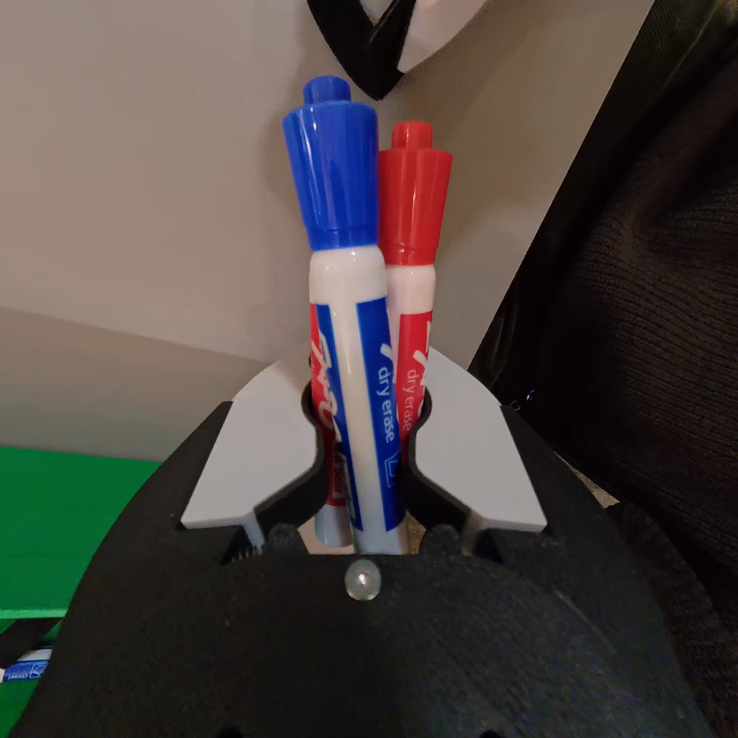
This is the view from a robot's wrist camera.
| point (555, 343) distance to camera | 26.8 cm |
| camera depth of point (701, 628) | 16.4 cm |
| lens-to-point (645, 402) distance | 21.8 cm |
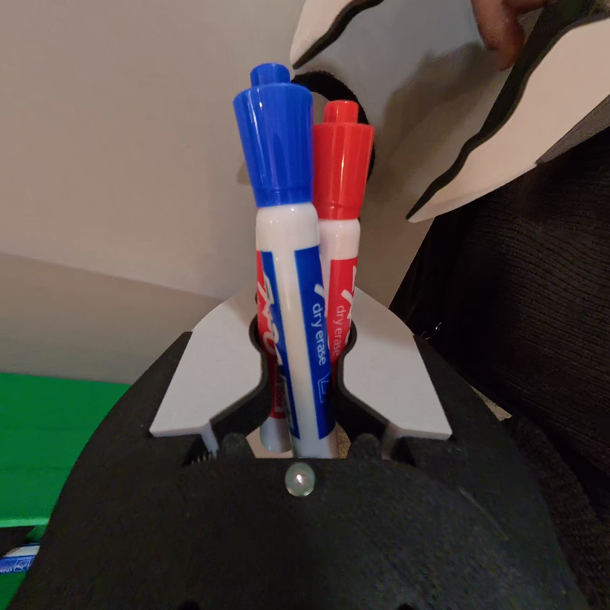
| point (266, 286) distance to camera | 7.3 cm |
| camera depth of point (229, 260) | 18.2 cm |
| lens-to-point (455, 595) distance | 3.8 cm |
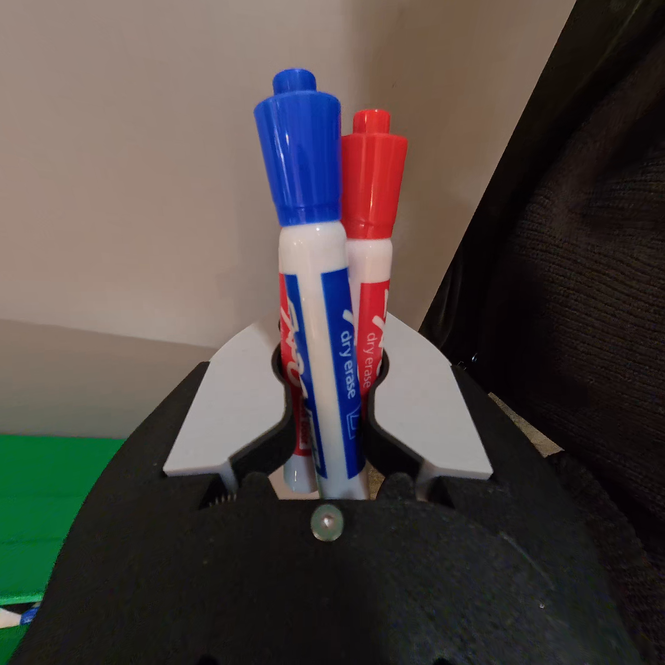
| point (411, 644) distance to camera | 3.8 cm |
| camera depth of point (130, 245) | 15.9 cm |
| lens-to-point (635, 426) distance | 19.2 cm |
